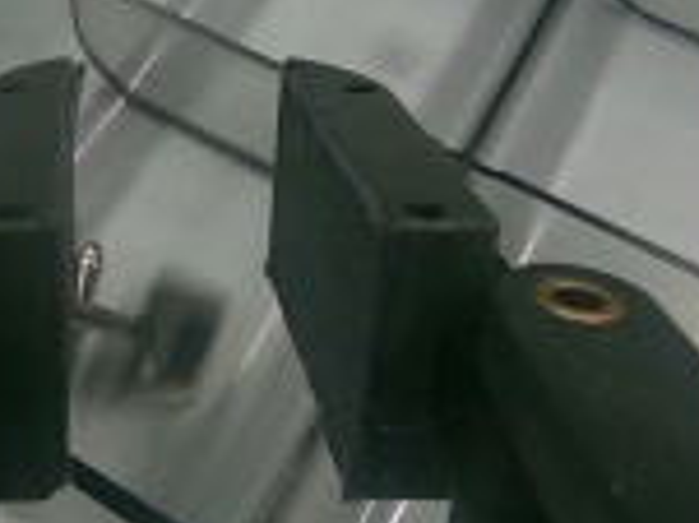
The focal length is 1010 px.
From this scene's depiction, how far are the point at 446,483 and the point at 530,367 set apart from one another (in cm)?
2.1

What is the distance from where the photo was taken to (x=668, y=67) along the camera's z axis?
0.569ft

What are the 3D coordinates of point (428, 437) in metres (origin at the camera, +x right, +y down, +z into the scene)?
(0.006, 0.014, 0.089)

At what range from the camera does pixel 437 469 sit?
0.090 m

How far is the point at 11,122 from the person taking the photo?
0.093 meters

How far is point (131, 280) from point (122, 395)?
17 millimetres

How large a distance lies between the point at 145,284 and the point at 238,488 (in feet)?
0.100

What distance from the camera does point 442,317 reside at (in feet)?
0.277

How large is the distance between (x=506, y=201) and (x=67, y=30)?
0.073 m

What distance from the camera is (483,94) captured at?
0.537ft

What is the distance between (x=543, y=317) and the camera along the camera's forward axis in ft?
0.259

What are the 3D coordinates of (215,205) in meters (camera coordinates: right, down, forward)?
(-0.020, -0.008, 0.148)

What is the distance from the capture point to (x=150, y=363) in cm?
13.5

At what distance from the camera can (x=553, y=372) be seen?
7.3cm

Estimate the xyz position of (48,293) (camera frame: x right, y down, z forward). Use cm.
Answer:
(-2.3, 0.3, 7.6)

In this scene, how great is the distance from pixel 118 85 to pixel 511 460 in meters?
0.096

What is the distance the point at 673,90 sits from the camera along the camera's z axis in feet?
0.564
